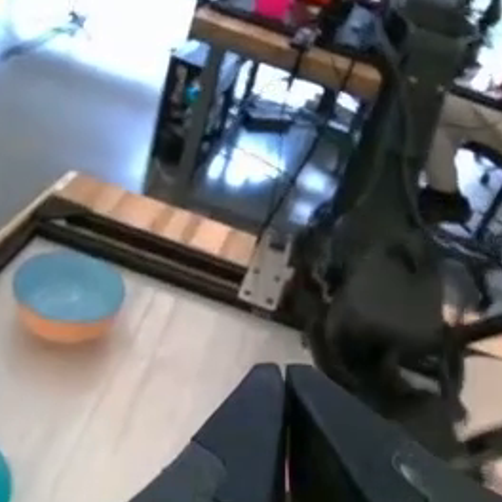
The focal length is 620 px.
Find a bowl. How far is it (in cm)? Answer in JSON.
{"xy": [65, 284], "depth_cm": 71.4}
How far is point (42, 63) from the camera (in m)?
3.697
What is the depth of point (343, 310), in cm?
42.1
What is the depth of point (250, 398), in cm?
8.9
